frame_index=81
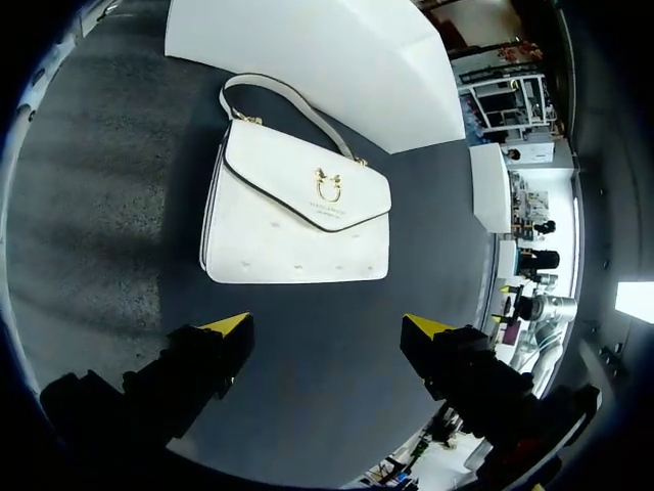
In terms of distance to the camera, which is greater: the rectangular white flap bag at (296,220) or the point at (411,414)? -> the point at (411,414)
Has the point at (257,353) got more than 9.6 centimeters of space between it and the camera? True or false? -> true
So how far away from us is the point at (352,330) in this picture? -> 31.7 centimeters
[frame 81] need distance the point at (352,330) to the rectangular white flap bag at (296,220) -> 21.9 centimeters
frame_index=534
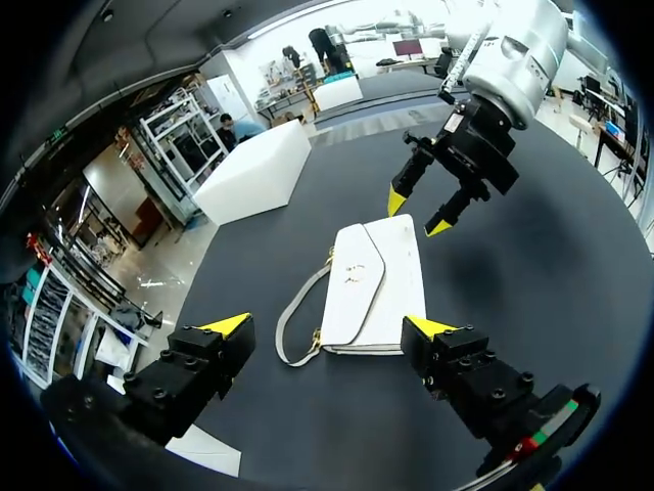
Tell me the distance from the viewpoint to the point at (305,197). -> 59.1 centimeters
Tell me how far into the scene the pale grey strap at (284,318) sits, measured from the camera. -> 35.9 centimeters
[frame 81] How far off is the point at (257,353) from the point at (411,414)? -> 65.7 centimeters
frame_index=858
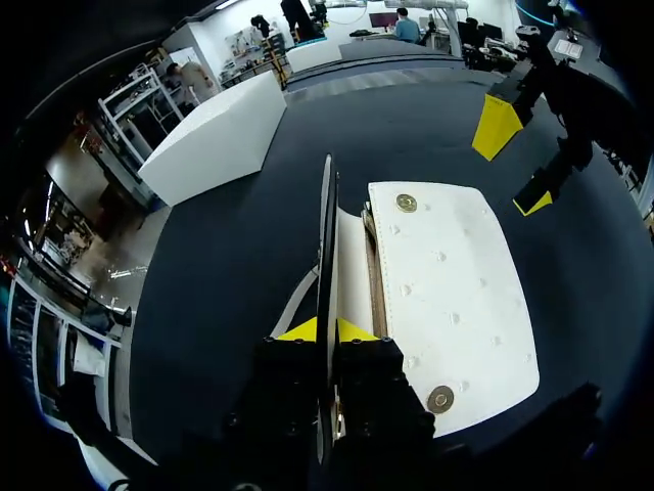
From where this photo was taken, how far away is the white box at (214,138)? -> 34.2 centimeters
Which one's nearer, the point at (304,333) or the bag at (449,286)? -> the point at (304,333)
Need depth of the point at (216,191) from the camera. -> 42.8 centimeters
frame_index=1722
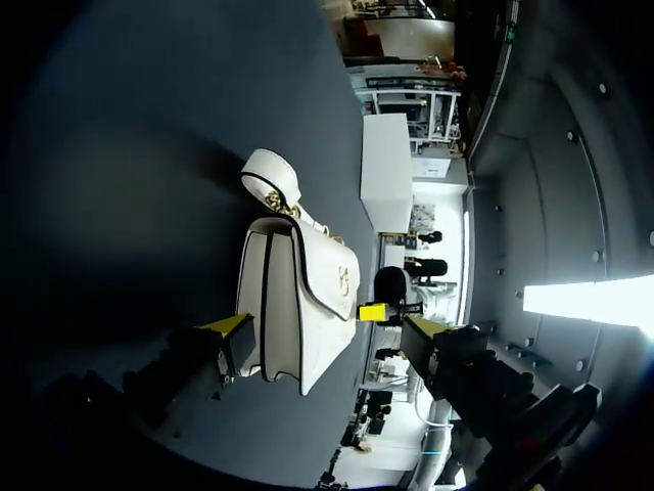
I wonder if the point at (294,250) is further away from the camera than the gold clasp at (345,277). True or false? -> false
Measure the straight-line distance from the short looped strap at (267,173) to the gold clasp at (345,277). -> 14.4 centimeters
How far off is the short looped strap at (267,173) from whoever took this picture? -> 13.6 centimeters
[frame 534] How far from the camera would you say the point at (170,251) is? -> 292.6 centimeters
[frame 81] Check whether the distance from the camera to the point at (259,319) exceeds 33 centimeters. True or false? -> false
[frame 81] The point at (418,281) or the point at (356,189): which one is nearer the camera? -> the point at (356,189)
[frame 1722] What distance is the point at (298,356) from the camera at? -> 14.2 centimeters
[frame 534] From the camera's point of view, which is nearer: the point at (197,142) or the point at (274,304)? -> the point at (274,304)
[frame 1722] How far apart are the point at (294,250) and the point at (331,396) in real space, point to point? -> 49.1 centimeters
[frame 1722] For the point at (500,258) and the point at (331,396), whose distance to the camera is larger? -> the point at (500,258)
